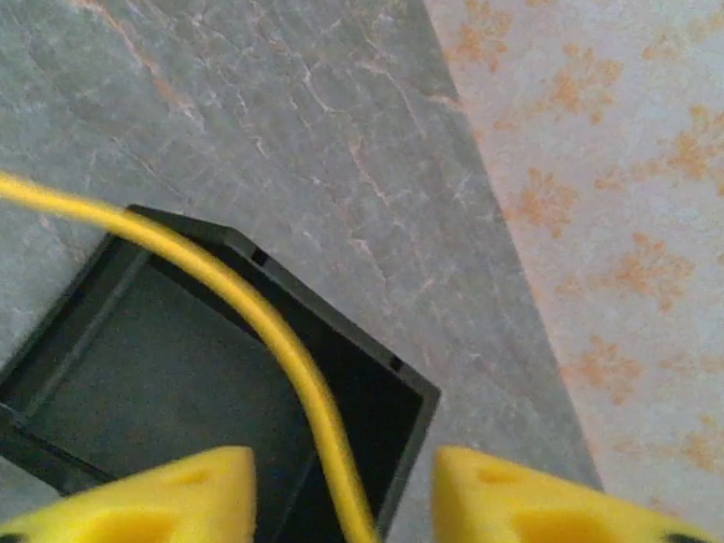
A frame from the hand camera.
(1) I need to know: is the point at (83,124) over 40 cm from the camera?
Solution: no
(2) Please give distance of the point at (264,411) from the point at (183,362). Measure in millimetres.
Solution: about 55 mm
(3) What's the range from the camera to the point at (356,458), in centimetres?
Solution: about 31.2 cm
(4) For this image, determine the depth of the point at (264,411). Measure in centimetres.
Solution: about 32.8 cm
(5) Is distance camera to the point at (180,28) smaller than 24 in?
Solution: yes
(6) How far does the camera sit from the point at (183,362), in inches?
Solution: about 12.0 in
